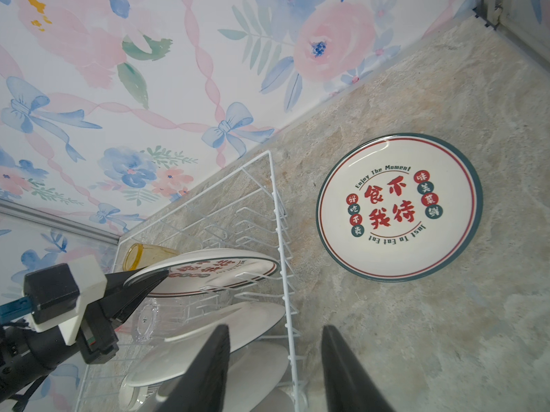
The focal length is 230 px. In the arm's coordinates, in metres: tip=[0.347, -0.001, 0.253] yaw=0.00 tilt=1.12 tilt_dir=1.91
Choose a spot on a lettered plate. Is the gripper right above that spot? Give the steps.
Lettered plate: pixel (399, 210)
Going straight down, the gripper lands at: (392, 348)
Error right in the picture ≈ 0.049 m
Error up in the picture ≈ 0.149 m
Picture right, in the arm's axes = (cos(yaw), sin(yaw)) = (cos(0.00), sin(0.00)) = (1.000, 0.000)
Picture up, in the arm's axes = (-sin(yaw), cos(yaw)) = (0.000, 1.000)
Move = error right × picture right + error up × picture up = 0.049 × (1.000, 0.000) + 0.149 × (0.000, 1.000) = (0.049, 0.149) m
Target = tip + move = (0.347, -0.001) + (0.049, 0.149) = (0.396, 0.148) m
Length of the move = √(0.049² + 0.149²) = 0.157 m
Lined up (within 0.02 m)? 0.157 ≥ 0.02, so no
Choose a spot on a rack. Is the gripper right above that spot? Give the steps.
Rack: pixel (236, 215)
Going straight down, the gripper lands at: (392, 348)
Error right in the picture ≈ -0.263 m
Error up in the picture ≈ 0.247 m
Picture right, in the arm's axes = (cos(yaw), sin(yaw)) = (cos(0.00), sin(0.00)) = (1.000, 0.000)
Picture up, in the arm's axes = (-sin(yaw), cos(yaw)) = (0.000, 1.000)
Move = error right × picture right + error up × picture up = -0.263 × (1.000, 0.000) + 0.247 × (0.000, 1.000) = (-0.263, 0.247) m
Target = tip + move = (0.347, -0.001) + (-0.263, 0.247) = (0.084, 0.246) m
Length of the move = √((-0.263)² + 0.247²) = 0.361 m
Lined up (within 0.02 m)? 0.361 ≥ 0.02, so no
